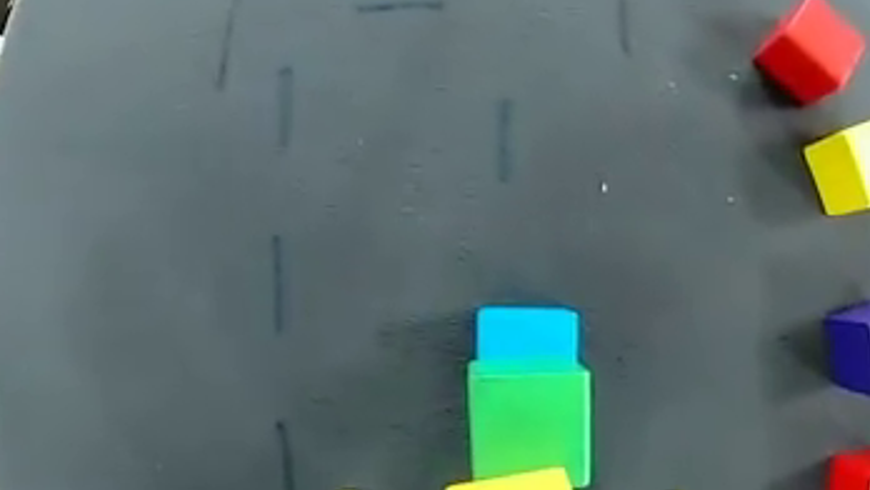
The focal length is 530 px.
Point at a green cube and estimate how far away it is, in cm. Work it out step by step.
Location: (526, 406)
Edges: (471, 423), (588, 423)
Size in pixels = 588 - 471 = 117 px
Actual size: about 2.9 cm
Distance = focal length * actual size / size in pixels = 530 * 2.9 / 117 = 13.1 cm
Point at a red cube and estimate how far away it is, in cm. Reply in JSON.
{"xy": [811, 56], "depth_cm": 15.6}
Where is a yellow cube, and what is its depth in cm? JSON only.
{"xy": [861, 163], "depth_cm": 15.7}
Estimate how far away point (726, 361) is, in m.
0.188
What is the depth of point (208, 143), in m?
0.179
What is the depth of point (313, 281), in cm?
18.2
